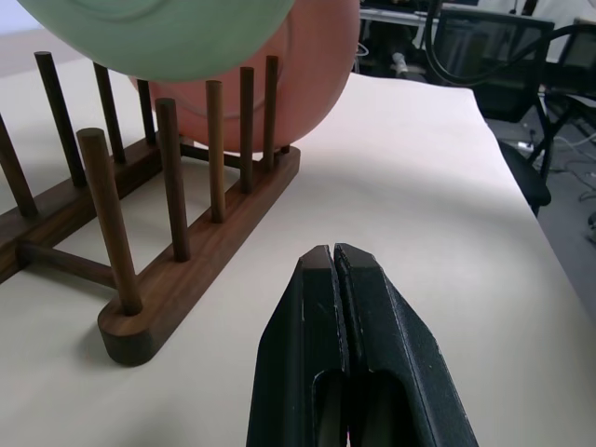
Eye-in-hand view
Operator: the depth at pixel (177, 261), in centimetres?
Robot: About 17.6 centimetres.
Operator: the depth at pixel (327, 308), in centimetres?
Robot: About 6.9 centimetres.
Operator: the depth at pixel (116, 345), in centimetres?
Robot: About 14.3 centimetres.
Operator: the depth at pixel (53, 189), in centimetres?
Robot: About 21.8 centimetres.
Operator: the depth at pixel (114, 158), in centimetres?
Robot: About 25.4 centimetres.
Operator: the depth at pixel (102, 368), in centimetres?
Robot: About 14.8 centimetres.
